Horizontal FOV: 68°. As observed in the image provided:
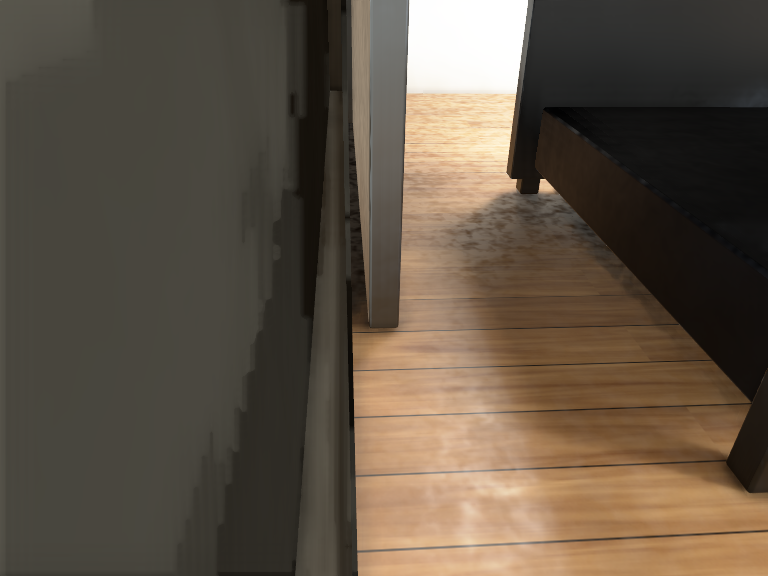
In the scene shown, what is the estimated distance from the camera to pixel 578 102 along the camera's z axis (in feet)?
6.377

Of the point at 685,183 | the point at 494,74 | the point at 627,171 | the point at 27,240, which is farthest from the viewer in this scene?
the point at 494,74

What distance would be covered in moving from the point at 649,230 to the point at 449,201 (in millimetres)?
884

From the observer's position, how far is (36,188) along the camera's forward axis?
0.148 meters

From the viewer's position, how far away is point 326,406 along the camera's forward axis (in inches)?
43.33

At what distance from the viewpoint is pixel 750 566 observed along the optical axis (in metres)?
0.822

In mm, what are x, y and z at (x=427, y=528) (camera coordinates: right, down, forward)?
(66, 366, 869)

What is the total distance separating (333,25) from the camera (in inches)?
137.17

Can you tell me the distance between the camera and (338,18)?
136.48 inches

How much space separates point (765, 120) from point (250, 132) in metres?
1.862

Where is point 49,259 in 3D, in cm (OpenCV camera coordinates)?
(-9.0, -0.8, 15.4)

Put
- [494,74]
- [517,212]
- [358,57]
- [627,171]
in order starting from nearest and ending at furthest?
1. [627,171]
2. [358,57]
3. [517,212]
4. [494,74]

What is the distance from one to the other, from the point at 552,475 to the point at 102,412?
2.970 ft

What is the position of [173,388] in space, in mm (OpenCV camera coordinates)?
(-96, 46, 261)

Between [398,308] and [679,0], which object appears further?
[679,0]

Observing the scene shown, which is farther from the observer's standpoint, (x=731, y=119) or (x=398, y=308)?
(x=731, y=119)

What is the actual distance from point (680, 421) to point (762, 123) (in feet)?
3.808

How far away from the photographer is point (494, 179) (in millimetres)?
2246

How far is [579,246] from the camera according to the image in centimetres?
173.3

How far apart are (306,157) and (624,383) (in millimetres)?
816

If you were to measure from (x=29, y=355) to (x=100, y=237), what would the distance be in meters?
0.055

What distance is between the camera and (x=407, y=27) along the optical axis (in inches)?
39.81

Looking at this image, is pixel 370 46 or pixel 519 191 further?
pixel 519 191
